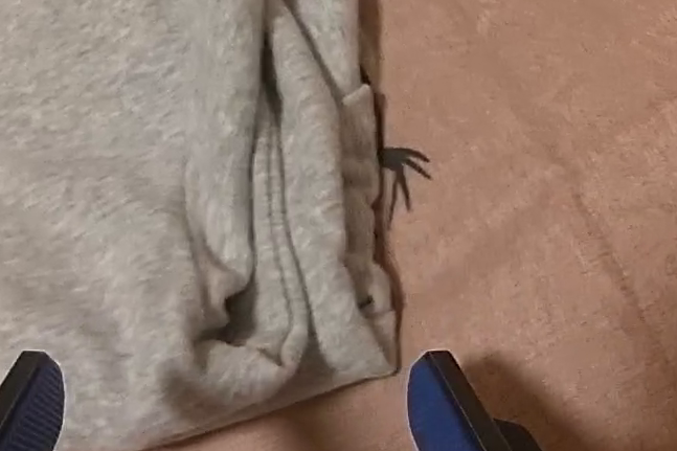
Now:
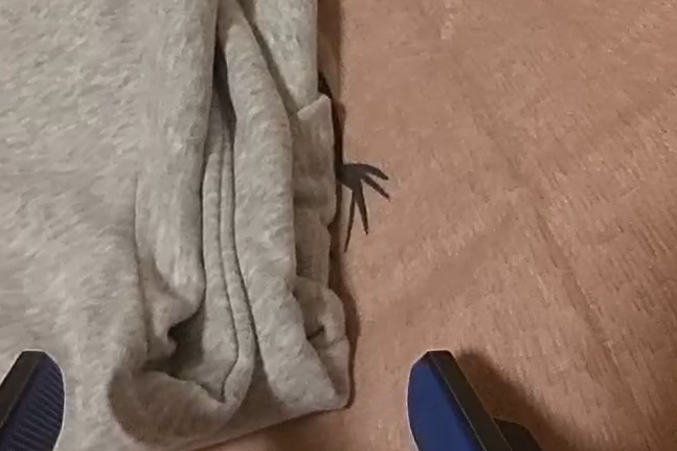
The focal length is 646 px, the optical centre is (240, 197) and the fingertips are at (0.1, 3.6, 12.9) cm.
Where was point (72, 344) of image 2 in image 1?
[122, 320]
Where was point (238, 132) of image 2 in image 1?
[285, 116]
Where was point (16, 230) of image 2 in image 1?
[61, 212]
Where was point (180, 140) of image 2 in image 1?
[231, 123]
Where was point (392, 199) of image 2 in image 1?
[434, 180]
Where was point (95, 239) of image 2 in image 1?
[147, 217]
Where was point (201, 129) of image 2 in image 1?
[251, 113]
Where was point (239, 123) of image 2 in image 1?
[286, 108]
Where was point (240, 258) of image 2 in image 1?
[292, 233]
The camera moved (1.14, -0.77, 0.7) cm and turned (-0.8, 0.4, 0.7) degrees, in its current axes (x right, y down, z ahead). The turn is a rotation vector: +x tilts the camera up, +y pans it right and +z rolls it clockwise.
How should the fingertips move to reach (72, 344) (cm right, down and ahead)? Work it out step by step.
Match in image 1: (122, 320)
Lens distortion: too large to triangulate
Depth by eye ~ 15.2 cm
Right of the camera ~ -4.1 cm
Down from the camera ~ 3.6 cm
Offset = (right, down, depth) - fingertips = (-4.1, 3.6, 15.2) - (0.1, 3.6, 12.9) = (-4.2, 0.0, 2.3) cm
Between the fingers? no
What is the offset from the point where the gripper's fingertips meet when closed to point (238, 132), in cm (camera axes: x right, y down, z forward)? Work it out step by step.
Match in image 1: (285, 116)
Lens distortion: small
Without the rotation = (285, 116) rotated by (0.8, -0.4, -0.7) degrees = (280, 106)
Shift in x = 280 - 238 = 42 px
Pixels from centre = 280 - 240 = 40 px
Depth = (focal length * move right - pixels from centre * move ahead) / shift = (646 * 1.14 - 40 * 0.7) / 42 = (736.44 - 28) / 42 = 708.44 / 42 = 16.9 cm
Right of the camera = (x - centre x) * depth / focal length = (238 - 240) * 16.9 / 646 = -0.1 cm
Down from the camera = (y - centre y) * depth / focal length = (132 - 197) * 16.9 / 646 = -1.7 cm
Offset = (right, down, depth) - fingertips = (-0.1, -1.7, 16.9) - (0.1, 3.6, 12.9) = (-0.2, -5.3, 4.0) cm
Between the fingers? no
